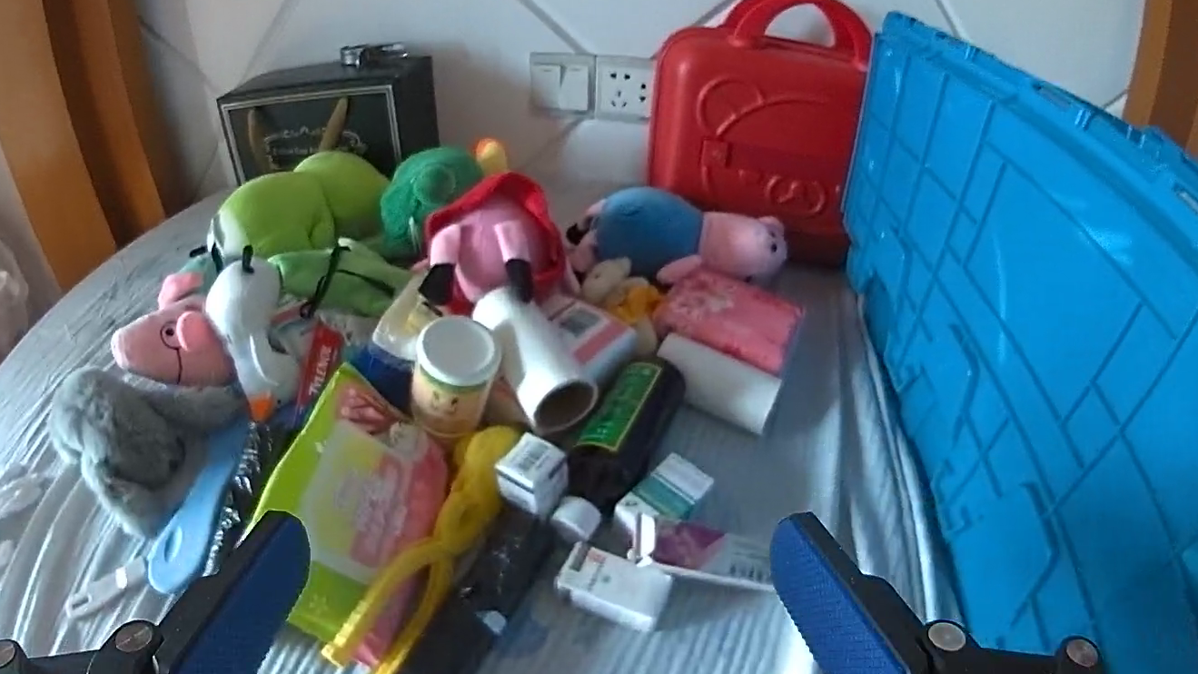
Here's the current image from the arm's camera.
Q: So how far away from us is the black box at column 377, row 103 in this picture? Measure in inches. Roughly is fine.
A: 23 inches
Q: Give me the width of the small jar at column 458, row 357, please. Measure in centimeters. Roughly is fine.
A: 5 centimeters
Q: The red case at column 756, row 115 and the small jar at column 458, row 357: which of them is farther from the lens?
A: The red case
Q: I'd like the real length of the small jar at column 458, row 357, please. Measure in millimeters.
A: 84 millimeters
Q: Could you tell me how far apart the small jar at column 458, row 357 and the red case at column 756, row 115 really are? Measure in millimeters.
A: 367 millimeters
